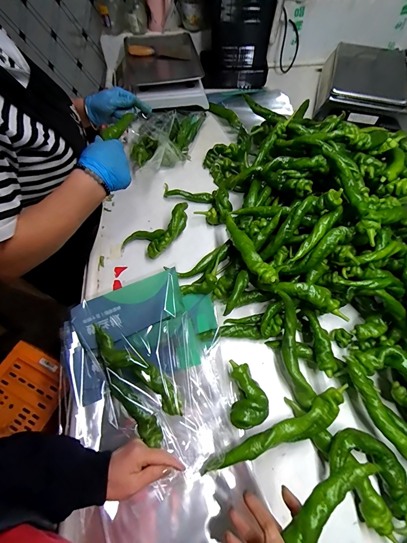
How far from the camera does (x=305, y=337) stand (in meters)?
0.564

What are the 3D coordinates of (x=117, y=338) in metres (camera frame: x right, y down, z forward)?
(-0.177, 0.138, 0.560)

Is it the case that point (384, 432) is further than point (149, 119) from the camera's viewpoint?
No

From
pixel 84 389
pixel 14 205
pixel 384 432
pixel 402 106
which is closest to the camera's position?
pixel 14 205

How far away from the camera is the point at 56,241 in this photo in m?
0.444

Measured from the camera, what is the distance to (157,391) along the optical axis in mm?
494

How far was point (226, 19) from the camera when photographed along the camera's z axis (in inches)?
41.36

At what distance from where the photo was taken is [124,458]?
411mm

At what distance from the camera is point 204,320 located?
0.581 metres

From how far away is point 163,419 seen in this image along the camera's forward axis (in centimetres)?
49.5

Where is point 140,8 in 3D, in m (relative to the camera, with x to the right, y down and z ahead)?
(-0.216, -0.904, 0.934)

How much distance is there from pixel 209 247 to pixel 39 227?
38.4 centimetres

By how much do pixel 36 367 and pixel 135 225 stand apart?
48.7cm

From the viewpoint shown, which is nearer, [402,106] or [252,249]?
[252,249]

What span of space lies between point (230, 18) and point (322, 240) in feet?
3.605

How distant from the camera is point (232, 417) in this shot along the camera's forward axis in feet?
1.527

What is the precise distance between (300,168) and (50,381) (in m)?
0.836

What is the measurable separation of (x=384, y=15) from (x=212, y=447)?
150.9 cm

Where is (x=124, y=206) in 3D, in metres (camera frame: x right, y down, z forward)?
(-0.222, -0.184, 0.767)

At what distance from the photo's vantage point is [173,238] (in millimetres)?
643

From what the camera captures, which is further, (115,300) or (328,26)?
(328,26)

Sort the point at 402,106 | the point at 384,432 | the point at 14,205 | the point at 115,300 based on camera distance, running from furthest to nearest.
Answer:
the point at 402,106 > the point at 115,300 > the point at 384,432 > the point at 14,205

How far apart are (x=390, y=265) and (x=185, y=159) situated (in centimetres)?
61.0
